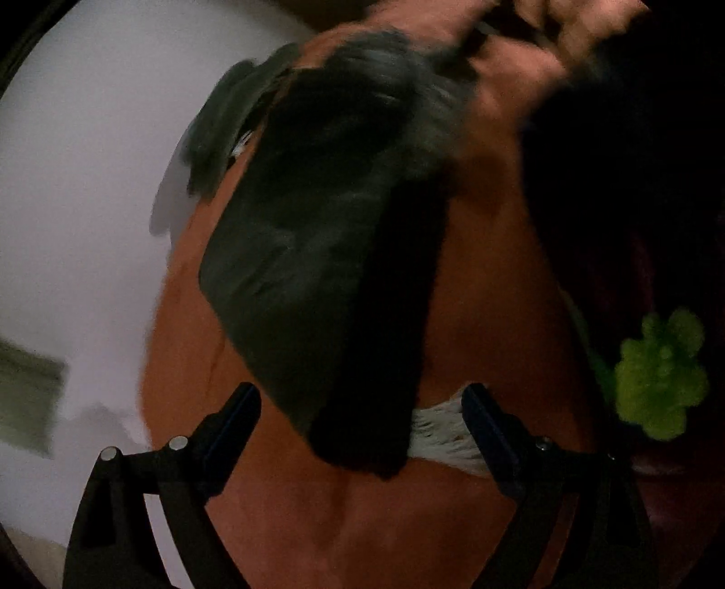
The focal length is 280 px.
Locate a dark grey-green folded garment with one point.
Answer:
(313, 254)

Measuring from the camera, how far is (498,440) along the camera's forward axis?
73 mm

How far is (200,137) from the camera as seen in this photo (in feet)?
1.568

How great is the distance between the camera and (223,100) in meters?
0.482

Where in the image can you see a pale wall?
(82, 204)

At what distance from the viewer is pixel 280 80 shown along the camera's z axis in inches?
20.31

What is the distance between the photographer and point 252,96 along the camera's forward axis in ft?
1.658

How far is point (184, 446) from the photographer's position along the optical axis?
0.063 metres

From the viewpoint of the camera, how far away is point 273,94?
524 mm
